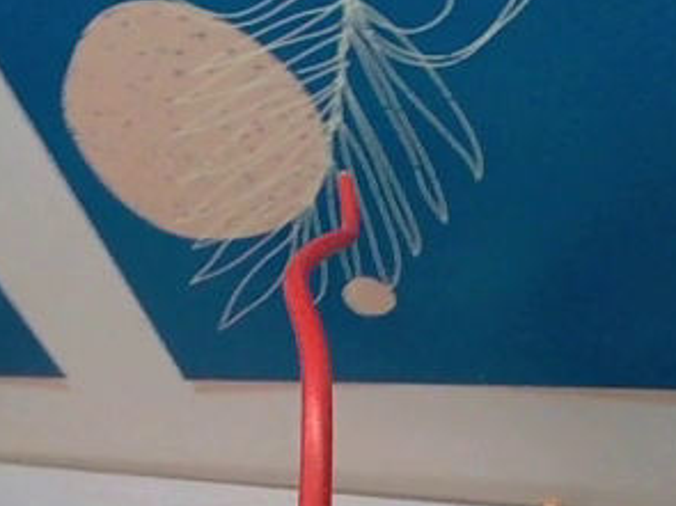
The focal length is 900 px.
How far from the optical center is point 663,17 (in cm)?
42.6

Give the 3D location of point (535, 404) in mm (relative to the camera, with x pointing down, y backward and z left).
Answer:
(106, -627, -137)

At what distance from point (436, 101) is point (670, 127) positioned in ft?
0.386

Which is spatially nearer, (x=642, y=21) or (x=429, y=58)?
(x=642, y=21)

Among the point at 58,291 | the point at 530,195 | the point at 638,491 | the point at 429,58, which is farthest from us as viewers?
the point at 58,291

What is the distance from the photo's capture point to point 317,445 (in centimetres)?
8.8

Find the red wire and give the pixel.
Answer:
(315,463)

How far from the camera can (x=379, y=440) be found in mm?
707

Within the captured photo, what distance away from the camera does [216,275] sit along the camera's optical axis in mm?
633

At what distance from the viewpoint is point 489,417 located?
65.2cm

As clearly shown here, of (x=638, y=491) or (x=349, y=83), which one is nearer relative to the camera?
(x=349, y=83)

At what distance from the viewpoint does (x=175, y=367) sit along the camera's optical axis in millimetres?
722

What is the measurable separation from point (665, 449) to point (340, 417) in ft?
0.788

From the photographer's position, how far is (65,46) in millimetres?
536

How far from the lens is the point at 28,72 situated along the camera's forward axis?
1.826ft

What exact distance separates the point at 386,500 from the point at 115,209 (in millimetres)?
326

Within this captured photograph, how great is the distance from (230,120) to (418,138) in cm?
11.2

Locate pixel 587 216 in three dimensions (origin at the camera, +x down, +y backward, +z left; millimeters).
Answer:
(-19, -510, -138)
